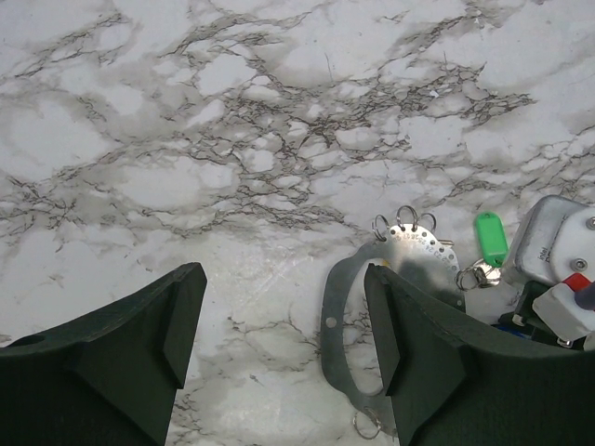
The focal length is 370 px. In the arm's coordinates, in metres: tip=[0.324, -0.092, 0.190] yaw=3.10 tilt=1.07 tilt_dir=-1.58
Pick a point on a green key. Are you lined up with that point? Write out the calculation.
Green key: at (488, 225)
Going straight down, the gripper lands at: (306, 288)
Offset right in the picture ≈ 0.159 m
Offset up in the picture ≈ 0.052 m
Picture right, in the arm's axes = (cos(yaw), sin(yaw)) = (cos(3.10), sin(3.10)) = (-0.999, 0.042)
Picture up, in the arm's axes = (-sin(yaw), cos(yaw)) = (-0.042, -0.999)
Move = offset right * picture right + offset up * picture up = 0.159 * (-0.999, 0.042) + 0.052 * (-0.042, -0.999) = (-0.161, -0.045) m
Goal = tip + move = (0.324, -0.092) + (-0.161, -0.045) = (0.163, -0.137) m
Length of the move = sqrt((-0.161)^2 + (-0.045)^2) = 0.167 m
Lined up (within 0.02 m)? 0.167 >= 0.02, so no
